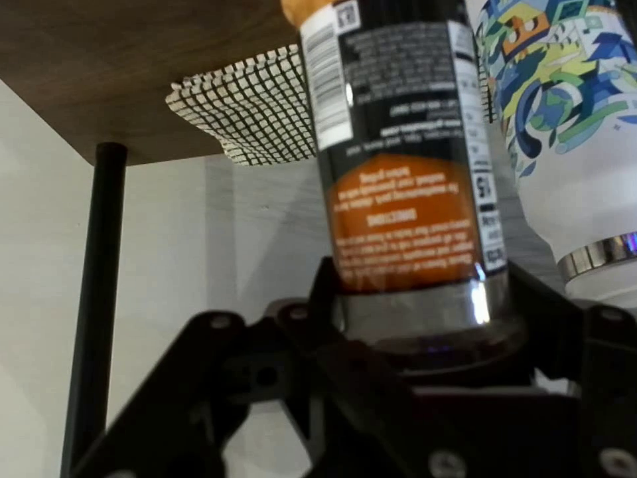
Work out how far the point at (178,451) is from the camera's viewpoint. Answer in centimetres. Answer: 8.1 cm
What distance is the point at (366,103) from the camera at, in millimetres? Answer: 123 mm
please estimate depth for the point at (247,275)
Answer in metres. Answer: 0.551 m
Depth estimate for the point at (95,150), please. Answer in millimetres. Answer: 469 mm
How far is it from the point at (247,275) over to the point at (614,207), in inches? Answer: 16.0 in
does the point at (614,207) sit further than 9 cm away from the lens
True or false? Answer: true
